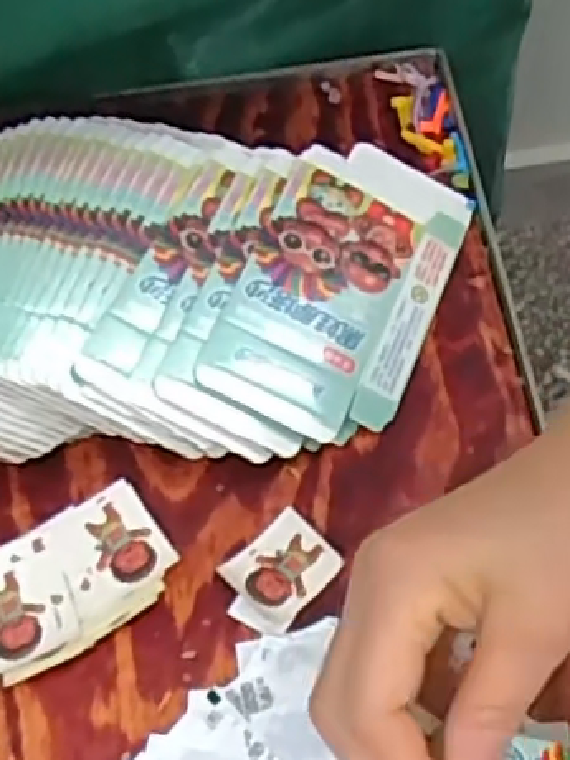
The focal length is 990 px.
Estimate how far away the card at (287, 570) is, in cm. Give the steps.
Edges: (232, 617), (318, 532)
Real size ≈ 4.7 cm
Apparent size = sqrt((318 - 232)^2 + (617 - 532)^2) = 121 px
Distance from the camera = focal length * real size / apparent size = 990 * 4.7 / 121 = 38.5 cm
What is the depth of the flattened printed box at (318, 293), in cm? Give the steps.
Edges: (405, 163), (278, 424)
Real size ≈ 12.8 cm
Apparent size = sqrt((405 - 278)^2 + (424 - 163)^2) = 290 px
Distance from the camera = focal length * real size / apparent size = 990 * 12.8 / 290 = 43.7 cm
